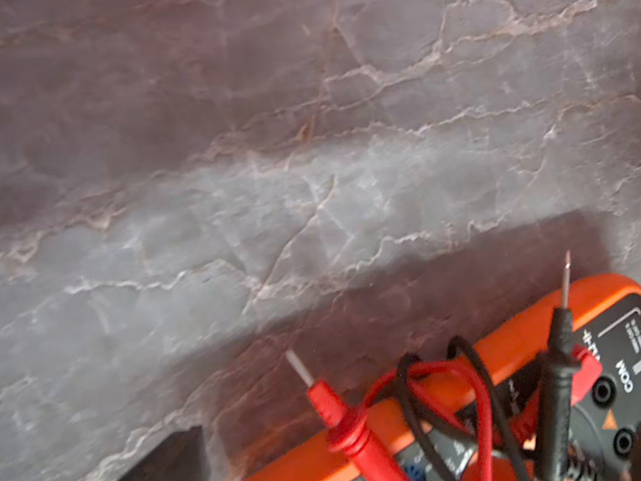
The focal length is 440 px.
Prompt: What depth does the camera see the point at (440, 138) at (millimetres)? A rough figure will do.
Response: About 157 mm.

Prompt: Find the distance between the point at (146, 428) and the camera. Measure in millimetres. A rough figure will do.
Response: About 170 mm.

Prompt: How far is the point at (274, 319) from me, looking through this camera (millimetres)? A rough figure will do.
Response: About 166 mm.

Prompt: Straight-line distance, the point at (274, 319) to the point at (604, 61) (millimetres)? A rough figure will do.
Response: About 159 mm.

